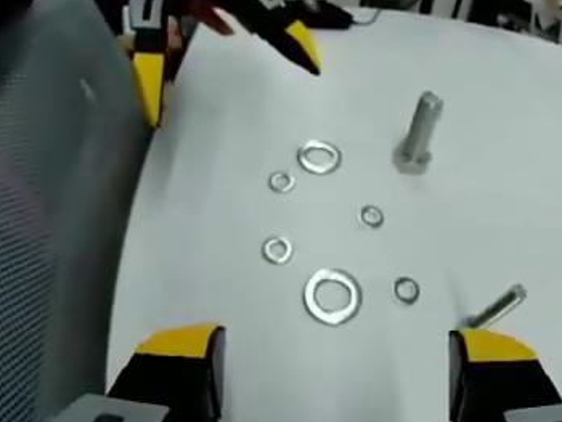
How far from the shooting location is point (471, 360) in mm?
82

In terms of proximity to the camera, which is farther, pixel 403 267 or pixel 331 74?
pixel 331 74

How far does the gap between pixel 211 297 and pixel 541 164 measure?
1.077 feet

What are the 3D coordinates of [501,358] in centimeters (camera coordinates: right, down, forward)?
(6.2, 4.5, 7.8)

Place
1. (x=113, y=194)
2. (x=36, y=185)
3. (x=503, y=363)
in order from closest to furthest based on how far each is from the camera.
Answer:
(x=503, y=363) → (x=36, y=185) → (x=113, y=194)

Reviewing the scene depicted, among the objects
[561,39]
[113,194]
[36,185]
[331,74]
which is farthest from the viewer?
[561,39]

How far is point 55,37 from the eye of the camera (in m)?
0.192

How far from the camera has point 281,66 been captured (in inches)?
14.15

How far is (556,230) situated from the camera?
8.74 inches

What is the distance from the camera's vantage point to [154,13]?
0.612ft

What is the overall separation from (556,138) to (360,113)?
9.68 inches

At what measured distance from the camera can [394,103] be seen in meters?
0.319

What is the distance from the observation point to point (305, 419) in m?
0.158

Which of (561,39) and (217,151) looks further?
(561,39)

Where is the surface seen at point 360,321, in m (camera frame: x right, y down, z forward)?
(0.045, 0.066, 0.191)

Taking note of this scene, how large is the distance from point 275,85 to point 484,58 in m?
0.327

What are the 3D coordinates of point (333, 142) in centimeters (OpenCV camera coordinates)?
(4.4, -5.9, 28.3)

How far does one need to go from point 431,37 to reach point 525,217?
0.339 metres

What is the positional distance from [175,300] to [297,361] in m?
0.082

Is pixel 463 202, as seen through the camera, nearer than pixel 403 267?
No

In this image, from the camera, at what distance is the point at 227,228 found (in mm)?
231

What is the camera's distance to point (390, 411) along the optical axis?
0.515 ft

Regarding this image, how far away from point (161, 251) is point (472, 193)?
0.795 ft
